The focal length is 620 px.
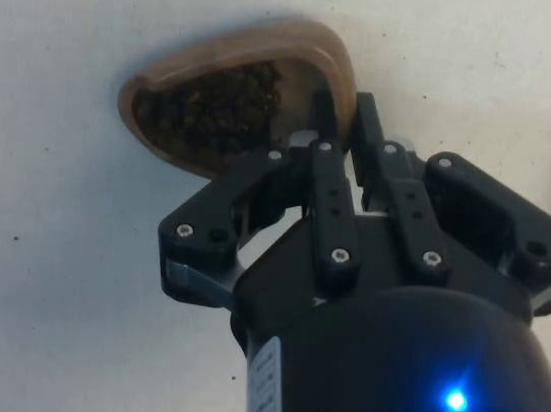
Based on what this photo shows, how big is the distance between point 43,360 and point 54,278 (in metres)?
0.078

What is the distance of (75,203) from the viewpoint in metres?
0.305

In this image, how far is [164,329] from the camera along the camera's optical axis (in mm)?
365

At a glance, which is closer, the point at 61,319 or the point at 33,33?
the point at 33,33

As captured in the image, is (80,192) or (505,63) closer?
(505,63)

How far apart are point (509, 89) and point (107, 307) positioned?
240 mm

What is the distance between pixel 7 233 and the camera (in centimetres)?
31.9

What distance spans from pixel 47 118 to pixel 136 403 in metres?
0.223

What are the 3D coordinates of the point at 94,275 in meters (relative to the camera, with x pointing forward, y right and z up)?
(0.337, -0.099, -0.038)

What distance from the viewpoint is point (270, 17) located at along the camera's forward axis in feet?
0.788

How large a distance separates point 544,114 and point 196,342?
22.8cm

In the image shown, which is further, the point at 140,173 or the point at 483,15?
the point at 140,173

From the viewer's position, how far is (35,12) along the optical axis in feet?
0.795

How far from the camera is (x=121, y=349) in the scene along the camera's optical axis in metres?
0.378

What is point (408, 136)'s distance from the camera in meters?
0.276

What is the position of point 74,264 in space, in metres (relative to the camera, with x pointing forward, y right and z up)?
(0.332, -0.108, -0.032)

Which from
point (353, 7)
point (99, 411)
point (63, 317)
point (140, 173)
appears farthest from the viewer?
point (99, 411)

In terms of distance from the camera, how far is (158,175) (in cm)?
29.2

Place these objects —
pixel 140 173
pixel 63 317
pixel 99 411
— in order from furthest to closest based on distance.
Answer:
1. pixel 99 411
2. pixel 63 317
3. pixel 140 173

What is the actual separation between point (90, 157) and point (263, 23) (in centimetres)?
10.5

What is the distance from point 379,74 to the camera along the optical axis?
0.842ft

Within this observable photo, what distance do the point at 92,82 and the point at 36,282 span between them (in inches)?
5.34

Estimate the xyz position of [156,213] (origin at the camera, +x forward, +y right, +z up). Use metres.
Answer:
(0.307, -0.060, -0.004)
